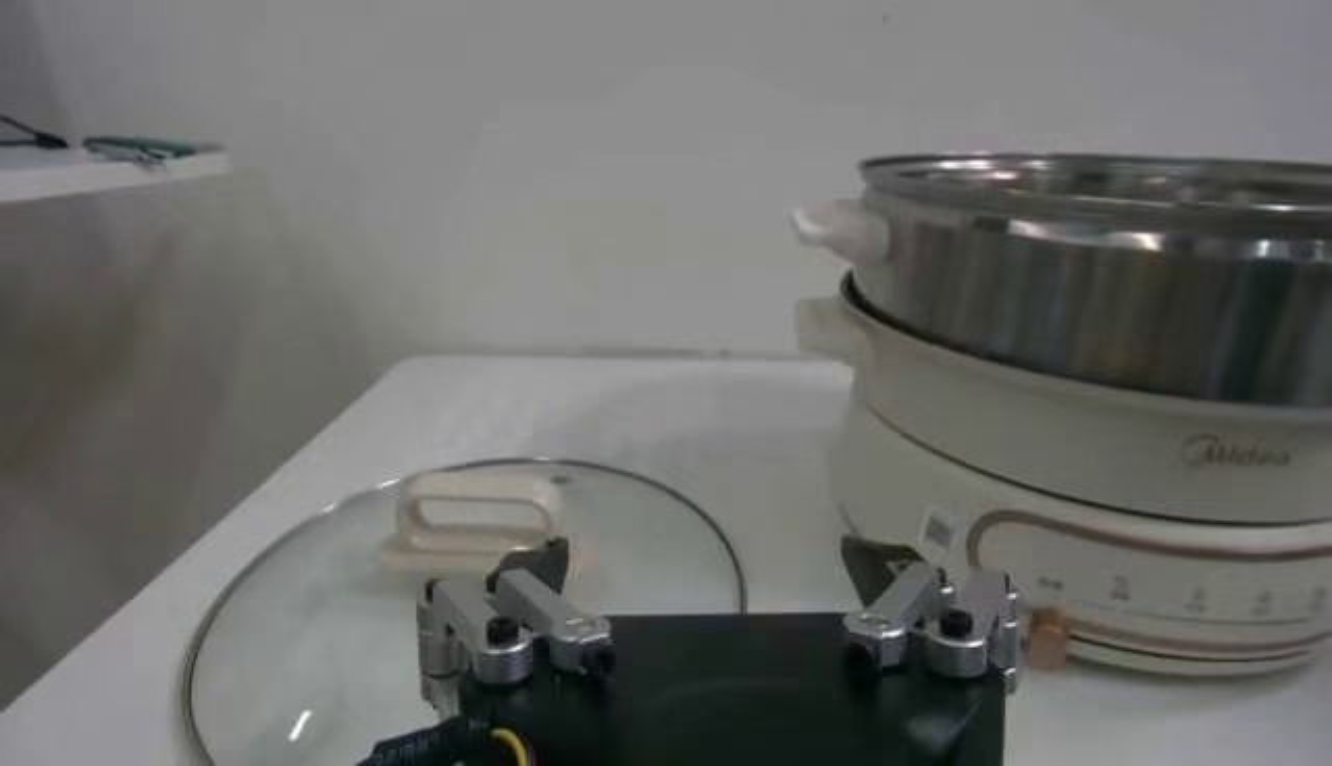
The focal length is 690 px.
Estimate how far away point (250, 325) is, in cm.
73.5
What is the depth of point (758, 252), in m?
0.683
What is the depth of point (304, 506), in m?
0.461
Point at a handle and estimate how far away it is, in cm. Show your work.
Location: (835, 223)
Edges: (796, 232), (887, 232)
Apparent size = 887 − 796 = 91 px
True size ≈ 4.7 cm
Depth = focal length × true size ÷ apparent size = 690 × 4.7 ÷ 91 = 35.6 cm
